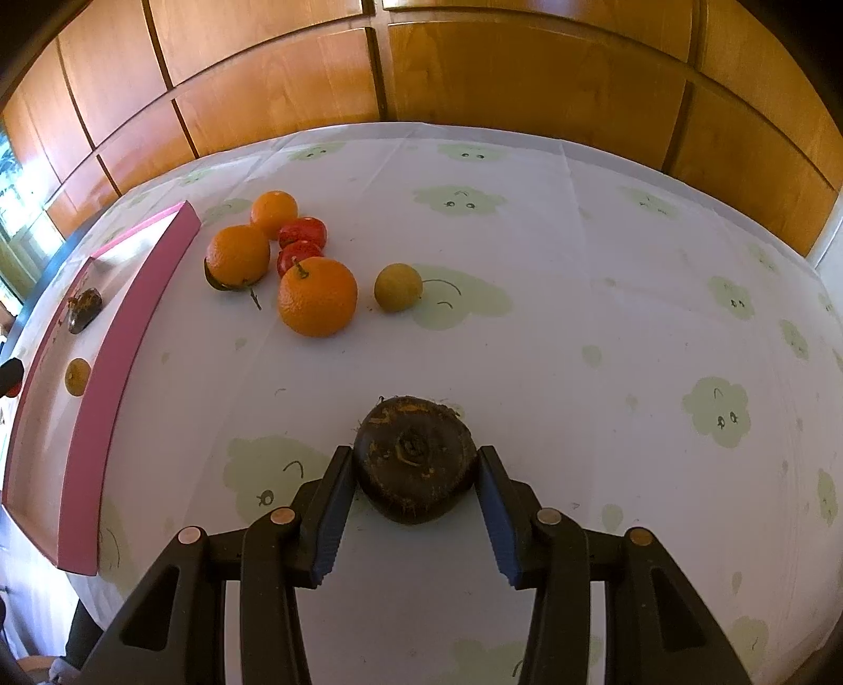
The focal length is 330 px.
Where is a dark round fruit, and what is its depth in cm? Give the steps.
Position in the image: (414, 450)
Edges: (374, 408), (452, 506)
Size in the image = sqrt((452 - 374)^2 + (506 - 408)^2) = 125 px
Real size: about 4.3 cm
Distance = focal length * real size / size in the image = 330 * 4.3 / 125 = 11.4 cm
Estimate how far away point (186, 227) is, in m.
0.21
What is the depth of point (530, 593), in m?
0.10
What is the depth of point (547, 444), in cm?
12.7
